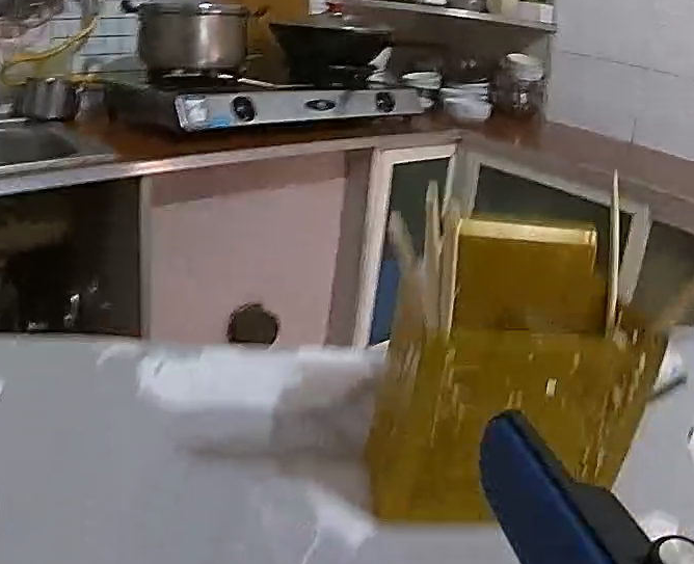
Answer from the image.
Input: What is the distance between the camera and the spot at pixel (351, 402), in metres? Tell me briefly.
Output: It's about 0.47 m away.
Input: What is the distance between the spot at pixel (297, 494) and the spot at pixel (409, 230), measured point to point, in metres? Tell me briefly.
Output: Best guess: 1.32 m.
Input: the depth at the spot at pixel (347, 287), in metres? Tell me briefly.
Output: It's roughly 1.61 m from the lens.
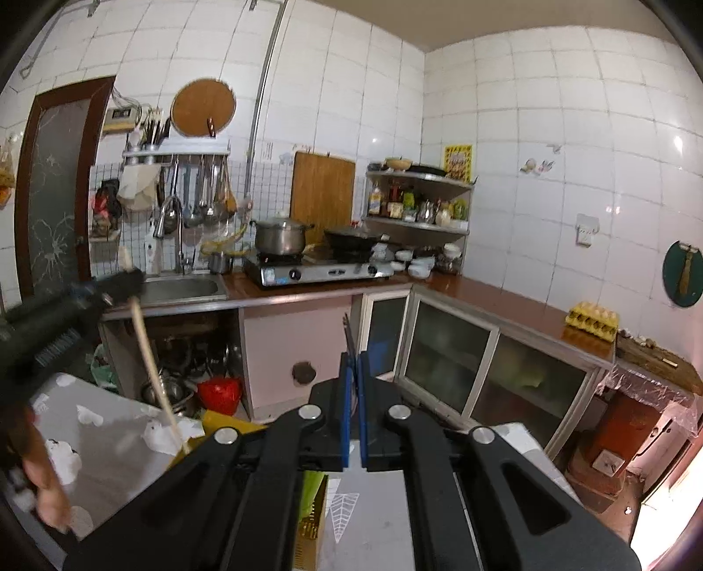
Input: What is the distance between the camera and the spot at pixel (181, 330), in metres? Tell me briefly.
Output: It's about 0.91 m away.
Input: What is the distance between the spot at pixel (258, 412) and the spot at pixel (320, 118), measured point to point, in metres? Tell me briefly.
Output: Best guess: 1.73 m.
Input: the depth at the spot at pixel (362, 308), in metres? Tell me briefly.
Output: It's roughly 1.31 m from the lens.
